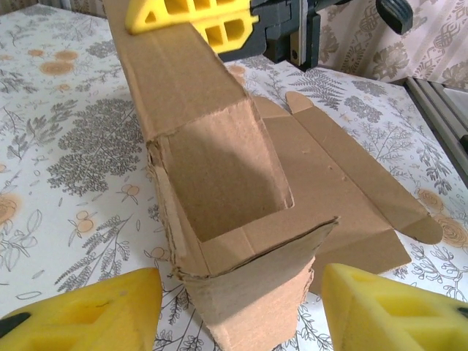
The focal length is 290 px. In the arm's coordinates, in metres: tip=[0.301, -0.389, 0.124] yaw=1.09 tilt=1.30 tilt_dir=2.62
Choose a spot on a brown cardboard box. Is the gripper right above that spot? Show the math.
Brown cardboard box: at (229, 215)
Spot straight below the gripper: (241, 280)
Offset right in the image ≈ -0.005 m
Offset up in the image ≈ 0.019 m
Image right, in the arm's axes = (cos(yaw), sin(yaw)) = (cos(1.09), sin(1.09)) = (0.462, 0.887)
Image up, in the arm's axes = (-sin(yaw), cos(yaw)) = (-0.887, 0.462)
Move = offset right * image right + offset up * image up = -0.005 * (0.462, 0.887) + 0.019 * (-0.887, 0.462) = (-0.019, 0.004) m
Target = tip + move = (0.301, -0.389) + (-0.019, 0.004) = (0.282, -0.385) m
Length of the move = sqrt((-0.019)^2 + 0.004^2) = 0.019 m
Lined up (within 0.02 m)? 0.019 < 0.02, so yes
